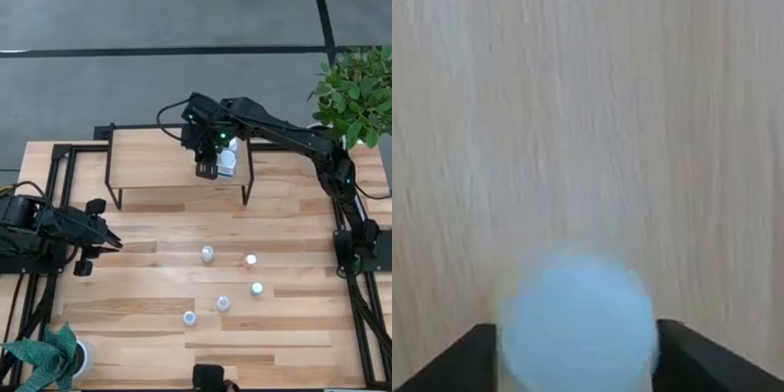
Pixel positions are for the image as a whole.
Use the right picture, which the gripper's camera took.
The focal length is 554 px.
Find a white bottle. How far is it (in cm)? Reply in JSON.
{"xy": [579, 338], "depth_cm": 8.8}
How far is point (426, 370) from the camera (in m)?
0.082
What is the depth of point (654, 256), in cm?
15.9
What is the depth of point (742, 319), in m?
0.162
